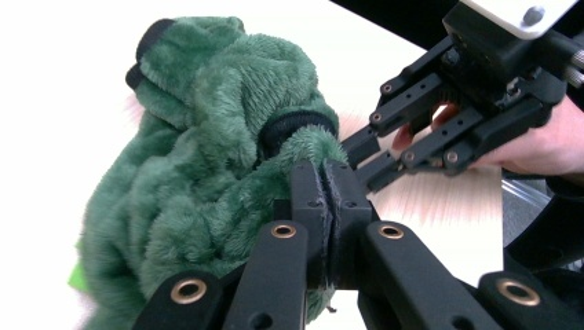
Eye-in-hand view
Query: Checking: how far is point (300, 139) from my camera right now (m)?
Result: 0.126 m
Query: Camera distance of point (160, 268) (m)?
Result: 0.106 m
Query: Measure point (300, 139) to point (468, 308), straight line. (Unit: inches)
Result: 3.5 in
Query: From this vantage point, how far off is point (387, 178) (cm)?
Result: 17.9 cm
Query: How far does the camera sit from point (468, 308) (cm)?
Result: 4.7 cm
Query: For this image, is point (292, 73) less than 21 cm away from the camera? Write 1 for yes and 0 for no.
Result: 1
